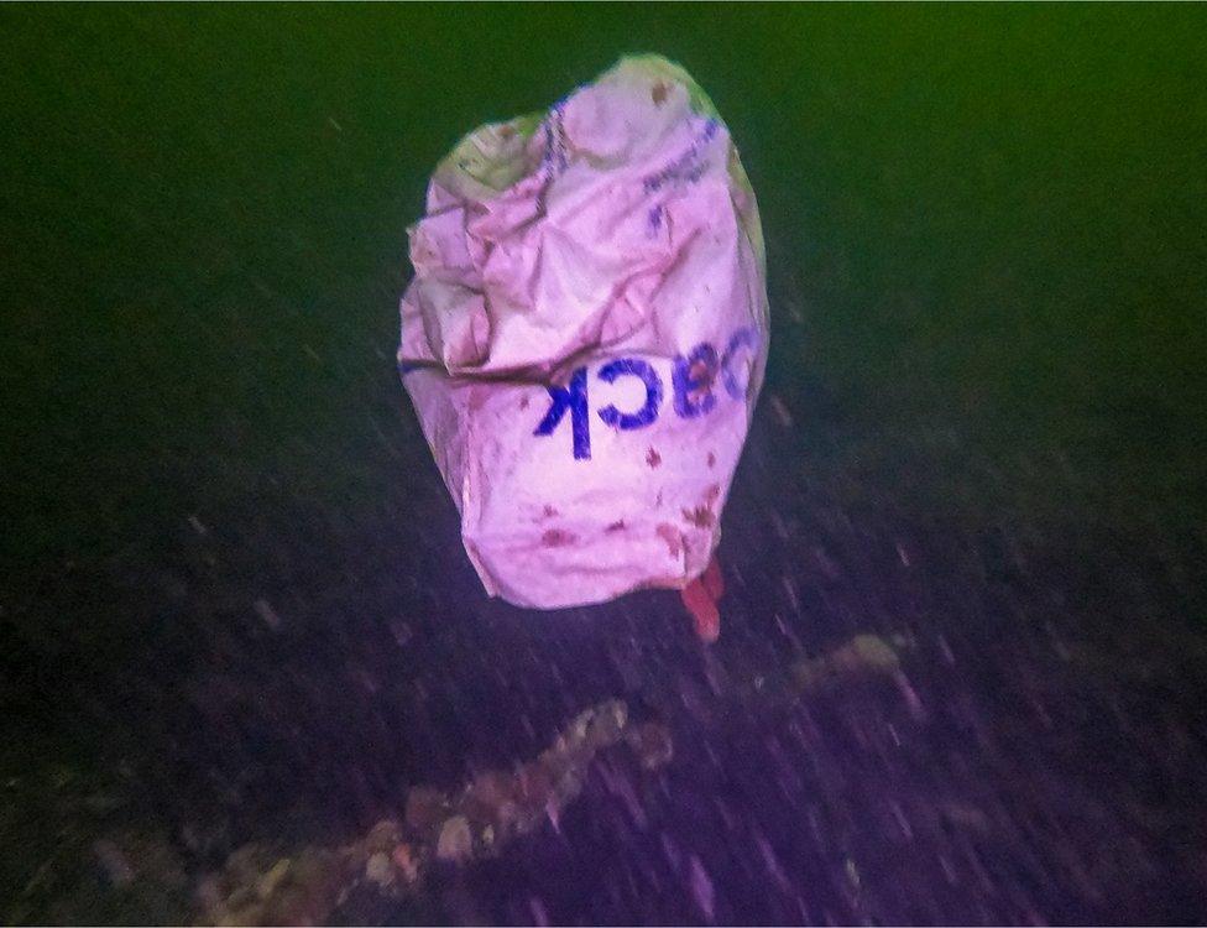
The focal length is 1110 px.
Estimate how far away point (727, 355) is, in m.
0.73
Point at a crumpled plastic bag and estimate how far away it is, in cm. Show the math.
Pixel: (588, 338)
Edges: (565, 605), (621, 60)
Apparent span = √((621 - 565)² + (605 - 60)²) = 548 px
True span ≈ 36.0 cm
Distance from the camera = focal length · true span / apparent span = 1110 · 36.0 / 548 = 72.9 cm
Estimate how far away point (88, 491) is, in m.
0.99
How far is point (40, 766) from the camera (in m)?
0.84
